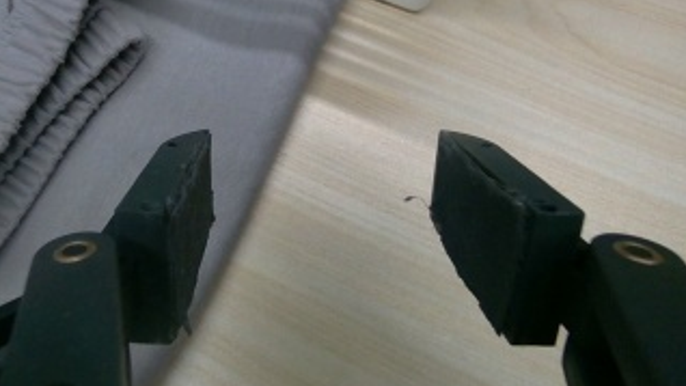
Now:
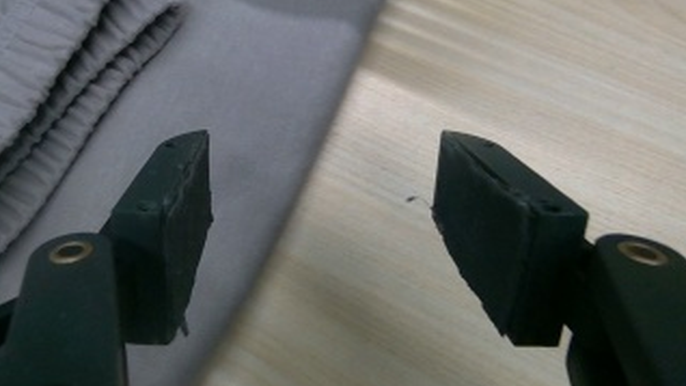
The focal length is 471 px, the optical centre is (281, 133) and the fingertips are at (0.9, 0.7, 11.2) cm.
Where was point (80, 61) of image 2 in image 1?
[50, 95]
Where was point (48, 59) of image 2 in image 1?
[19, 94]
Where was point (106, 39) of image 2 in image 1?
[73, 74]
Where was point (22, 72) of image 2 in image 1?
out of view
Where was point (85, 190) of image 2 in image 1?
[55, 212]
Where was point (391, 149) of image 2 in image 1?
[333, 168]
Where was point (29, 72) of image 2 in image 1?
[2, 106]
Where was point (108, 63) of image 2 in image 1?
[76, 95]
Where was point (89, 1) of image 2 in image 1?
[57, 40]
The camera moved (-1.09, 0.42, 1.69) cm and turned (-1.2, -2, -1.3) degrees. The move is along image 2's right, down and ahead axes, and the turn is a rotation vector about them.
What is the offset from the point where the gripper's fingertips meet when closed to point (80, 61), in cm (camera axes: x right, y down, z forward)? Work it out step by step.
Match in image 1: (50, 95)
Lens distortion: small
Corrected for the turn = (50, 95) rotated by (1.2, 2, 1.3) degrees = (71, 81)
Parallax in y = 81 − 61 = 20 px
Pixels from centre = 81 − 133 = -52 px
Depth = (focal length × move down − pixels from centre × move ahead) / parallax = (471 × 0.42 − (-52) × 1.69) / 20 = (197.82 − (-87.88)) / 20 = 285.7 / 20 = 14.3 cm
Right of the camera = (x − centre x) × depth / focal length = (80 − 281) × 14.3 / 471 = -6.1 cm
Down from the camera = (y − centre y) × depth / focal length = (61 − 133) × 14.3 / 471 = -2.2 cm
Offset = (right, down, depth) − fingertips = (-6.1, -2.2, 14.3) − (0.9, 0.7, 11.2) = (-7.0, -2.9, 3.1) cm
Between the fingers? no
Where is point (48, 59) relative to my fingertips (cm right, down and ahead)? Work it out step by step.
Match in image 1: (19, 94)
Lens distortion: small
Corrected for the turn = (19, 94) rotated by (1.2, 2, 1.3) degrees = (41, 79)
Parallax in y = 79 − 59 = 20 px
Pixels from centre = 79 − 133 = -54 px
Depth = (focal length × move down − pixels from centre × move ahead) / parallax = (471 × 0.42 − (-54) × 1.69) / 20 = (197.82 − (-91.26)) / 20 = 289.08 / 20 = 14.5 cm
Right of the camera = (x − centre x) × depth / focal length = (48 − 281) × 14.5 / 471 = -7.2 cm
Down from the camera = (y − centre y) × depth / focal length = (59 − 133) × 14.5 / 471 = -2.3 cm
Offset = (right, down, depth) − fingertips = (-7.2, -2.3, 14.5) − (0.9, 0.7, 11.2) = (-8.1, -3.0, 3.3) cm
Between the fingers? no
